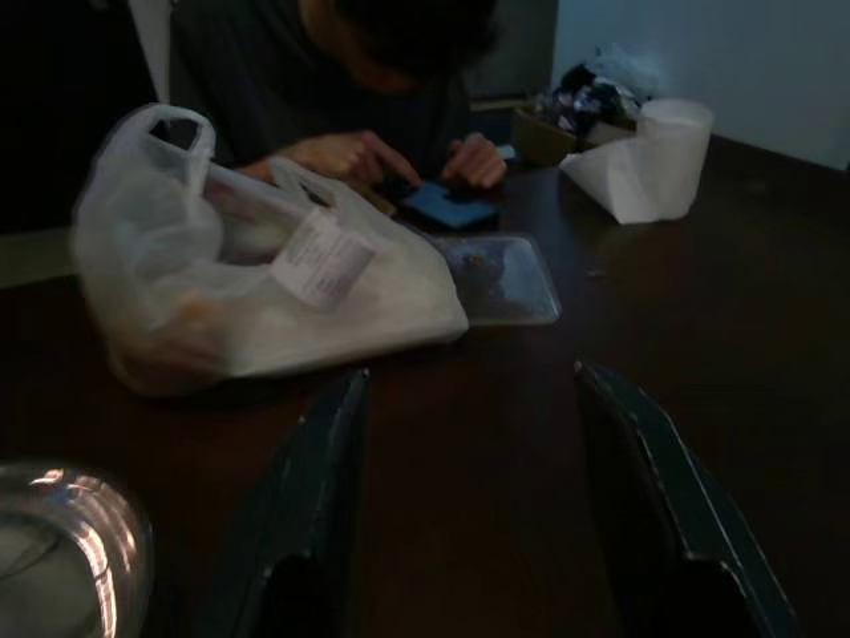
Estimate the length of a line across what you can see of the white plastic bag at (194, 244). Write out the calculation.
Physical span ~ 21.3 cm
Endpoints: (77, 269), (372, 207)
Span in the image = sqrt((372 - 77)**2 + (269 - 207)**2) = 301 px
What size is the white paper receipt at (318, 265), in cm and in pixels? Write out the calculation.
Physical span ~ 5.3 cm
Endpoints: (297, 295), (344, 229)
Span in the image = sqrt((344 - 297)**2 + (295 - 229)**2) = 81 px
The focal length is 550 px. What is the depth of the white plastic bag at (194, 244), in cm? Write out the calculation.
Depth = focal length * physical span / span in the image = 550 * 21.3 / 301 = 38.9 cm
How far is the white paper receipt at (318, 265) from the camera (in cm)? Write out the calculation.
Depth = focal length * physical span / span in the image = 550 * 5.3 / 81 = 36.0 cm
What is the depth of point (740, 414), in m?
0.353
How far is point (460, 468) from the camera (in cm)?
32.3
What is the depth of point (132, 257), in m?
0.354
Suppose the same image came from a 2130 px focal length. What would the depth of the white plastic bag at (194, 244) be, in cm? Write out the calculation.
Depth = focal length * physical span / span in the image = 2130 * 21.3 / 301 = 150.7 cm
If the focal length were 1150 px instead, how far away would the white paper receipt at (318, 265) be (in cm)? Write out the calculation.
Depth = focal length * physical span / span in the image = 1150 * 5.3 / 81 = 75.2 cm
